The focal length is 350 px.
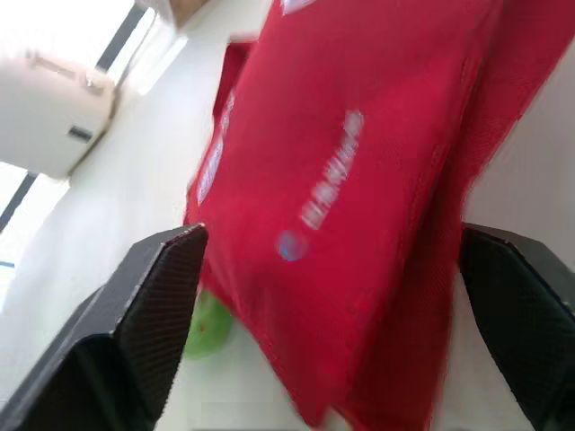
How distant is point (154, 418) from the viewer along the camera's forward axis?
0.07 metres

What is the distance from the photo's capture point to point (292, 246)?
100 mm

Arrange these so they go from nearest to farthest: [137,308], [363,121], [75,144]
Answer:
[137,308]
[363,121]
[75,144]

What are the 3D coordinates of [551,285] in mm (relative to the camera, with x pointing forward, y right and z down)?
(62, 48, 13)

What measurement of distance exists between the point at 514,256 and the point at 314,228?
0.158ft

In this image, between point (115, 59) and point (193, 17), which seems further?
point (115, 59)

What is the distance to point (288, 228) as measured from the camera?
0.10 meters

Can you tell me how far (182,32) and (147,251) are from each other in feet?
1.30

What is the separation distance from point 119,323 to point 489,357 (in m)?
0.08

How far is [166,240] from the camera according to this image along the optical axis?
7.6 cm

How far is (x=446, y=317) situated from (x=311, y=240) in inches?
1.53

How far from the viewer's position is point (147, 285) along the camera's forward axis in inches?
2.51

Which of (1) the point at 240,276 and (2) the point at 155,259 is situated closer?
(2) the point at 155,259

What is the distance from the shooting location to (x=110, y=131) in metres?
0.46

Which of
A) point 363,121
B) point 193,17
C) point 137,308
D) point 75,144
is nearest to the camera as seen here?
point 137,308

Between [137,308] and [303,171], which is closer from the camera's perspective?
[137,308]

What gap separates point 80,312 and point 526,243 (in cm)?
8.9

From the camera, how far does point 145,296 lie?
63 millimetres

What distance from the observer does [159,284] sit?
68mm

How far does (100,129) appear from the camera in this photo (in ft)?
1.61

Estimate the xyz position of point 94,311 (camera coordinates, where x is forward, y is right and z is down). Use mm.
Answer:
(59, -33, 17)

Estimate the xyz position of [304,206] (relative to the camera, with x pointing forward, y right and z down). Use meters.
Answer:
(0.103, 0.005, -0.002)
